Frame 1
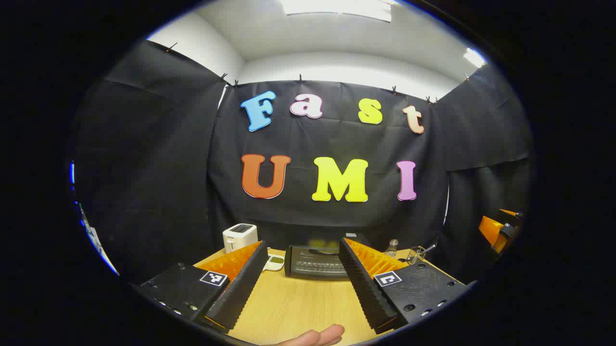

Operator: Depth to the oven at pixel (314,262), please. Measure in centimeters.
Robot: 47.3
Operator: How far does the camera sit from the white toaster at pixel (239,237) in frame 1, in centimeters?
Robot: 56.1
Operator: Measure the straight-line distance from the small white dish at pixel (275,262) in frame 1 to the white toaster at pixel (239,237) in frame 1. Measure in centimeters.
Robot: 21.1
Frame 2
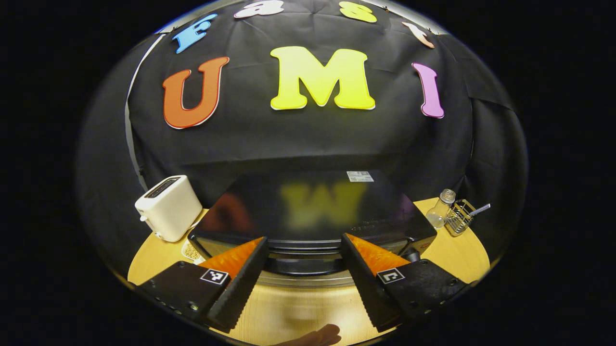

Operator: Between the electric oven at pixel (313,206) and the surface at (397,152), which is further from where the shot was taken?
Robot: surface at (397,152)
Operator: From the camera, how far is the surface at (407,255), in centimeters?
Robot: 13.3
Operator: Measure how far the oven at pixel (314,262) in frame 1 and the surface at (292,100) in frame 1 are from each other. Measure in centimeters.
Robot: 103.2
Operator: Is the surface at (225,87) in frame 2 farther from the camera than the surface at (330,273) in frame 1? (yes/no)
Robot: no
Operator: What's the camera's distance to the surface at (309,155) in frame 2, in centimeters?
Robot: 45.4
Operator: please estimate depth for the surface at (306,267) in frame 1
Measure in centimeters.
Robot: 47.4
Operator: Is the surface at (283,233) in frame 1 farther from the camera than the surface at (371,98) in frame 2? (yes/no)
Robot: yes
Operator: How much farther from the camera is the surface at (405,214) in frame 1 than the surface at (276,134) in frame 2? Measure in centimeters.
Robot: 36.9
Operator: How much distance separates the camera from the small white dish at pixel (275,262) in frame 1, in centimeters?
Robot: 59.4
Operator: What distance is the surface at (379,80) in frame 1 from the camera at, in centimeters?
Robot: 98.0
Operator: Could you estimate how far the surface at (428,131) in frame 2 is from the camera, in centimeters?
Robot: 43.6
